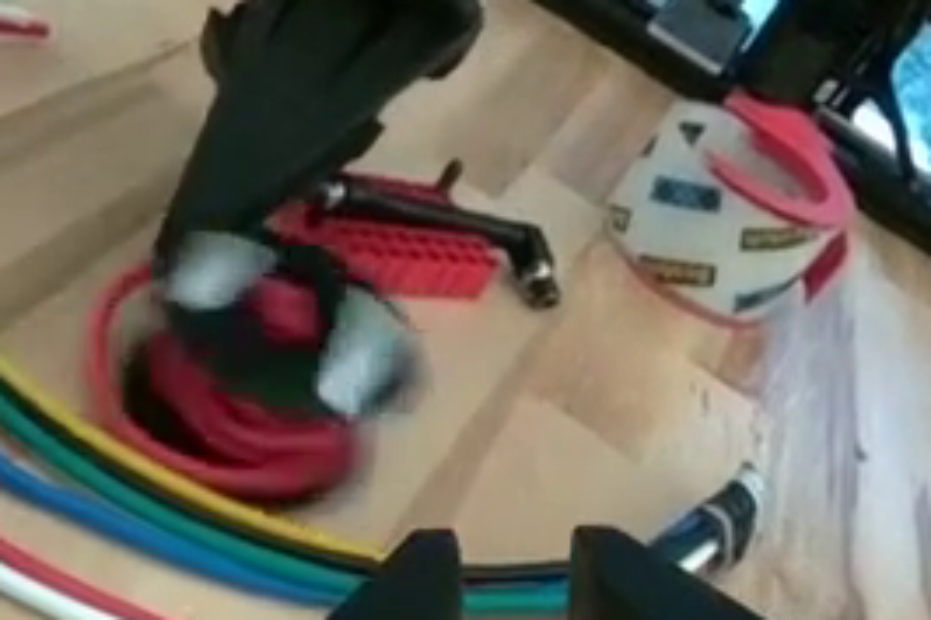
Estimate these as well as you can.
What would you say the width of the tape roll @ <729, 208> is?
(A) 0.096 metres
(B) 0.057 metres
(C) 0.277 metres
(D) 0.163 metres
A
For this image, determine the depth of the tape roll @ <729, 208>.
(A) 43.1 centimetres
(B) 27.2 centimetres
A
